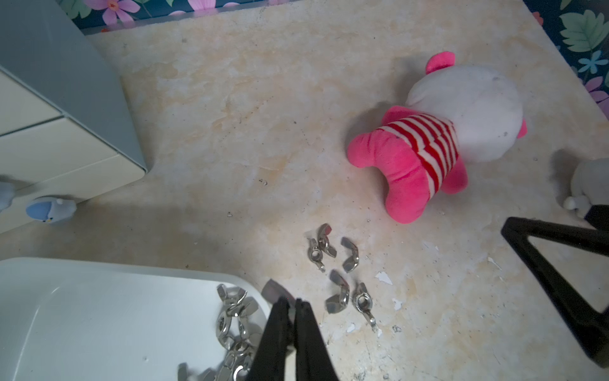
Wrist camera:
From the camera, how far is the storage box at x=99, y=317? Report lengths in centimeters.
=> 20.4 cm
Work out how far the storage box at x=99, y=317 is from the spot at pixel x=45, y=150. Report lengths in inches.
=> 5.9 in
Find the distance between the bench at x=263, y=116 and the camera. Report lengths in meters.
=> 0.279 m
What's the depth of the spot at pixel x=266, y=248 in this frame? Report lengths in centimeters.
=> 23.7 cm
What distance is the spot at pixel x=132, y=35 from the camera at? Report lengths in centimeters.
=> 28.9 cm
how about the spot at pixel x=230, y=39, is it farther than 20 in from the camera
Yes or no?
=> no
